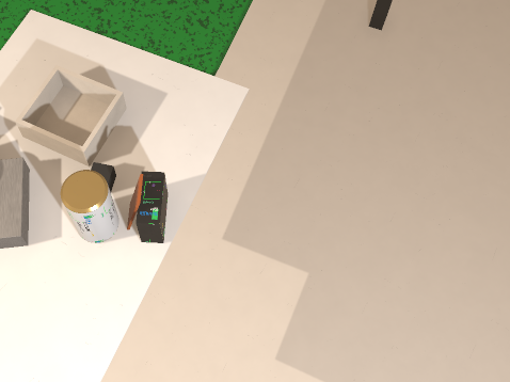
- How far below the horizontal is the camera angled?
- 65 deg.
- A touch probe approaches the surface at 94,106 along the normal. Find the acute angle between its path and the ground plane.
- 89 deg.
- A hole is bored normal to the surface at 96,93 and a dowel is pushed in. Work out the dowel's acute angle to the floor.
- 1 deg.
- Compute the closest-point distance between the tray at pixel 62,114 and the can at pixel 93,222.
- 7 centimeters.
